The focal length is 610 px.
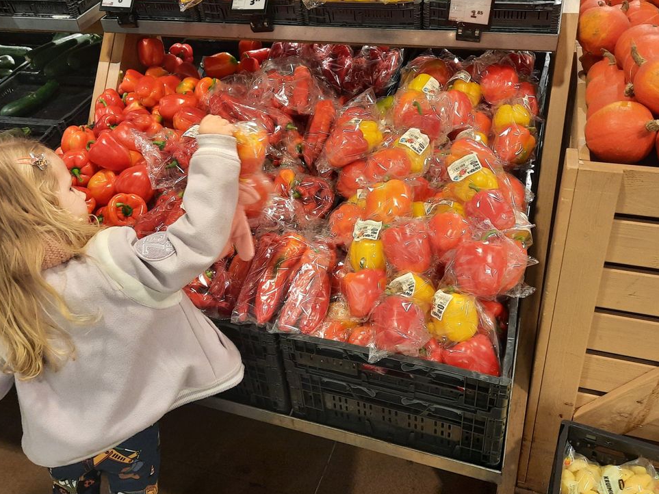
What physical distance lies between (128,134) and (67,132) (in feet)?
0.91

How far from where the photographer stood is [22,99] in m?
2.88

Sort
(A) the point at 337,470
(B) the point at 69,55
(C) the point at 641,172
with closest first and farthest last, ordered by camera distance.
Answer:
(C) the point at 641,172, (A) the point at 337,470, (B) the point at 69,55

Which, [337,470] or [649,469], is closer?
[649,469]

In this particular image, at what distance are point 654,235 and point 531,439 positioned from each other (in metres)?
0.81

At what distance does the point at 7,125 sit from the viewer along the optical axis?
2742mm

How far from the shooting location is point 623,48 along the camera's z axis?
1.71 m

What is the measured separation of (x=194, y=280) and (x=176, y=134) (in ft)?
2.32

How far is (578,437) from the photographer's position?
1712mm

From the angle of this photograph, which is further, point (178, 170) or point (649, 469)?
point (178, 170)

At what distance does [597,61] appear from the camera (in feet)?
6.38

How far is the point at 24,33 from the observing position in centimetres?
362

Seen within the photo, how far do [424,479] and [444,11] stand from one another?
172 centimetres

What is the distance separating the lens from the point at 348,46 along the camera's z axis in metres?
2.52

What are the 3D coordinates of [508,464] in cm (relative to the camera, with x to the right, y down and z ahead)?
(49, 60, 173)

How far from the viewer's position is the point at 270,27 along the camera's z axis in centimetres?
195

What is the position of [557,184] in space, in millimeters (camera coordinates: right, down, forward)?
(760, -210, 2105)

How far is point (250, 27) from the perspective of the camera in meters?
2.00

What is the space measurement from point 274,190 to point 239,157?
49 centimetres

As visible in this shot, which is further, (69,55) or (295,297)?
(69,55)

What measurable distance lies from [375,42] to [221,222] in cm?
87

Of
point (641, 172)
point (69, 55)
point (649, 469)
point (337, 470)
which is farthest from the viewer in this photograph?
point (69, 55)

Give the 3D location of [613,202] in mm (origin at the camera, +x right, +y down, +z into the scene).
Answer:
(617, -98, 1380)
